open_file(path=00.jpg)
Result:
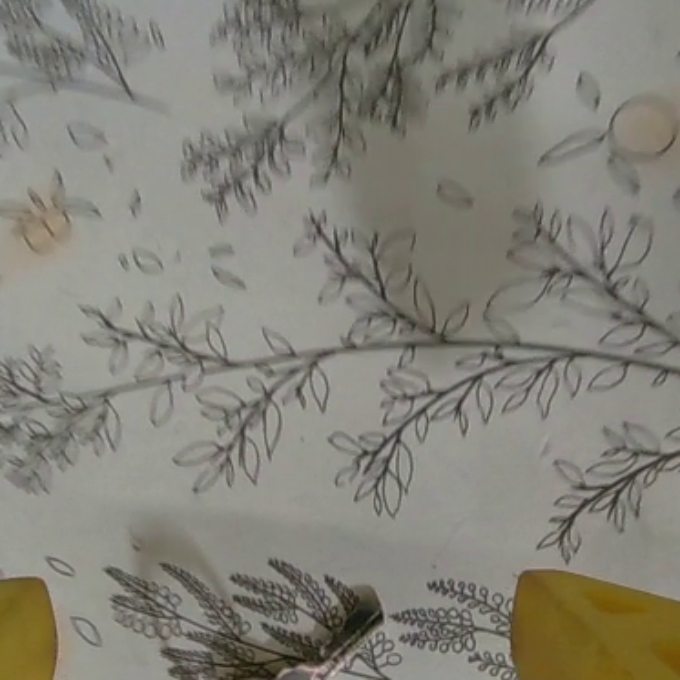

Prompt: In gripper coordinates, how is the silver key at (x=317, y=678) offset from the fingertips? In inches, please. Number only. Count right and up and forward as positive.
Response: 0.2, -1.1, 0.5

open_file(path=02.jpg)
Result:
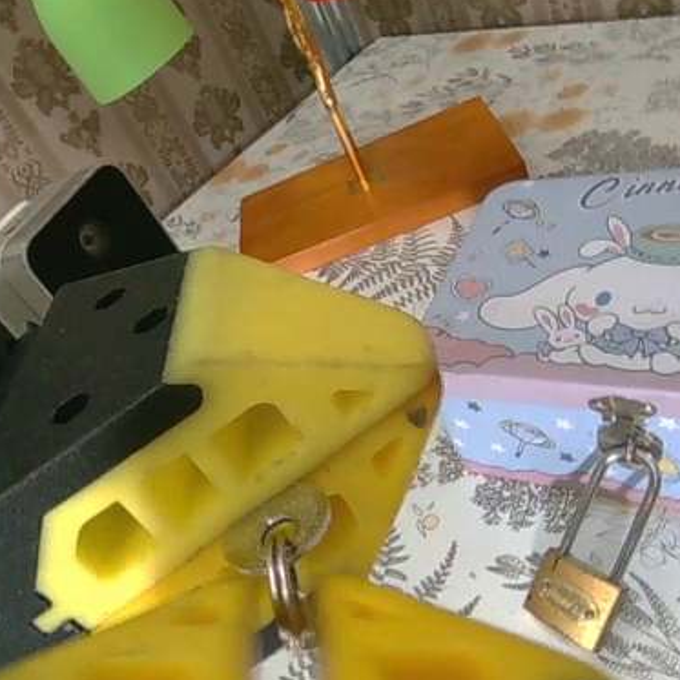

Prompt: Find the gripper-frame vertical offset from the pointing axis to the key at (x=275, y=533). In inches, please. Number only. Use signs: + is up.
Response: 0.2

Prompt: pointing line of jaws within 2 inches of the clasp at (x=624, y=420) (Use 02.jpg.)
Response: no

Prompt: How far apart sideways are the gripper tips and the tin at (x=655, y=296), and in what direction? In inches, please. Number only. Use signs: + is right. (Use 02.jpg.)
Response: 5.6

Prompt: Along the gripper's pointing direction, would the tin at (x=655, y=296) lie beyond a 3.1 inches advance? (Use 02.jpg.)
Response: yes

